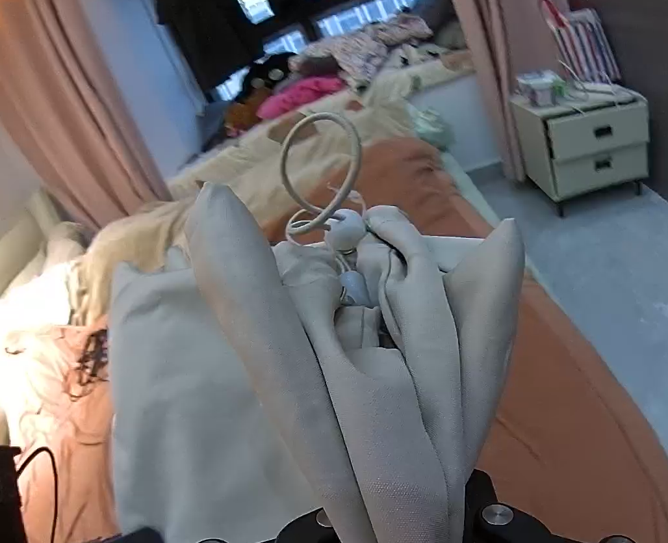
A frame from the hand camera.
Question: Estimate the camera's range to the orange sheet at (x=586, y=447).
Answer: 313 millimetres

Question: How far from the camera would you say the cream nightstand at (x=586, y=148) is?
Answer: 1108 millimetres

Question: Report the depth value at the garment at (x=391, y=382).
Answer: 80 millimetres

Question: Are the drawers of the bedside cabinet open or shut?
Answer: The drawers are shut.

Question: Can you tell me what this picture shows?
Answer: A gripper with pale fabric-covered fingers is held over a bed with orange and cream bedding, in a room with pink curtains, a small cabinet and a pile of clothes or soft items by the window.

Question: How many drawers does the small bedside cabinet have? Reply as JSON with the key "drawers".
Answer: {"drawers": 2}

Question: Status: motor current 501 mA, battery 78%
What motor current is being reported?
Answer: The reported motor current is 501 mA.

